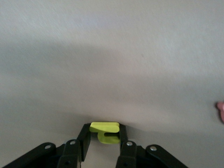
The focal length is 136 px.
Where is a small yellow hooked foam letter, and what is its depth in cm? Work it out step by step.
Pixel: (105, 131)
Edge pixels: (104, 122), (104, 143)
Size in pixels = 143 − 122 = 21 px
Physical size ≈ 2.4 cm
Distance from the camera = focal length × physical size ÷ size in pixels = 136 × 2.4 ÷ 21 = 15.5 cm
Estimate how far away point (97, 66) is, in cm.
14.3
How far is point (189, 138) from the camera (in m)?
0.15
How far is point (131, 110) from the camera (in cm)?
15.1
